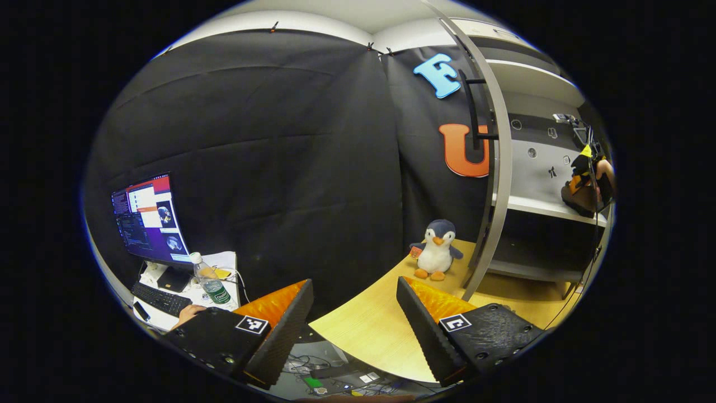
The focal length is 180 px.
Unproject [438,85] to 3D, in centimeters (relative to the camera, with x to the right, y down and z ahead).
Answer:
(45.1, -74.4, 70.3)

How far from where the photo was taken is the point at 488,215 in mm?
391

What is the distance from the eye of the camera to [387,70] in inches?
30.74

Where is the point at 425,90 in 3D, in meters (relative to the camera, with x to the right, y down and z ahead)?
(0.388, -0.731, 0.761)

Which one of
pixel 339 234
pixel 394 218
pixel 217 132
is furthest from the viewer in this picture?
pixel 394 218

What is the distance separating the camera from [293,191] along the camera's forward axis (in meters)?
0.63

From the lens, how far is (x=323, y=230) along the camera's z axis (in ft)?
2.41

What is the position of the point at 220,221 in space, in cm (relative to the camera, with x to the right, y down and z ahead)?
(-47.1, 6.9, 48.5)

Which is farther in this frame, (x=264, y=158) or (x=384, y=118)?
(x=384, y=118)

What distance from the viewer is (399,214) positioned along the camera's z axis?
102.9 cm

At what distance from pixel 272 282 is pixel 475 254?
77.4cm

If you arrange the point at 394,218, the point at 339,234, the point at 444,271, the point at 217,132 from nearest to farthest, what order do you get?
the point at 217,132 < the point at 444,271 < the point at 339,234 < the point at 394,218

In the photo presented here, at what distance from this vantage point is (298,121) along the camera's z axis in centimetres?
57.2

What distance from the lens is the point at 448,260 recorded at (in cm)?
54.1

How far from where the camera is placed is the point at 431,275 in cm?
53.4

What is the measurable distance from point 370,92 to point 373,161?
1.379 feet

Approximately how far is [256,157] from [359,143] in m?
0.45

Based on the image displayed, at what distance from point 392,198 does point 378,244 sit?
1.002 ft

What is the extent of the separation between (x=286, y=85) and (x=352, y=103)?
12.43 inches

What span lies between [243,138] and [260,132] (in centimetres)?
6.7

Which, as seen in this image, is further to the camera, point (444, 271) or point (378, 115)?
point (378, 115)

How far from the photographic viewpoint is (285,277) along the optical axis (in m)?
0.66

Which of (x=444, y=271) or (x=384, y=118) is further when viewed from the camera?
(x=384, y=118)
